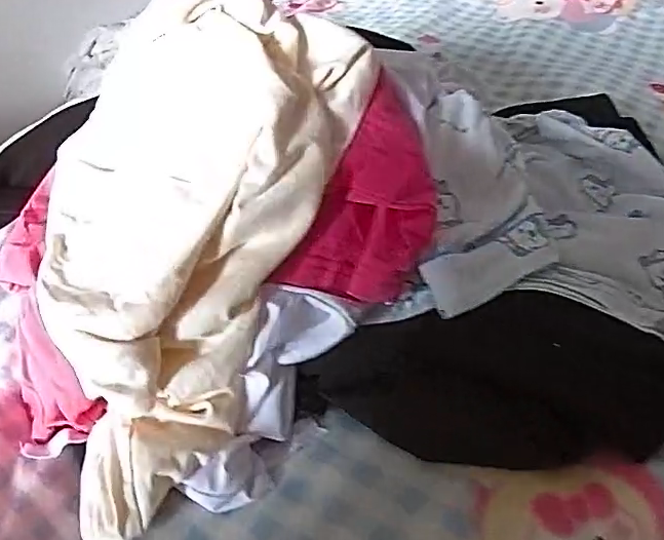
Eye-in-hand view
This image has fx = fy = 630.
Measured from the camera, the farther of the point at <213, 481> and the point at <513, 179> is the point at <513, 179>.
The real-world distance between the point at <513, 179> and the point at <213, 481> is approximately 10.2 inches.
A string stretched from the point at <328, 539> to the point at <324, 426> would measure 3.0 inches.
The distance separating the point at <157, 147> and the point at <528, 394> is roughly 9.8 inches.
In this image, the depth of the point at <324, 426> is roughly 13.7 inches.
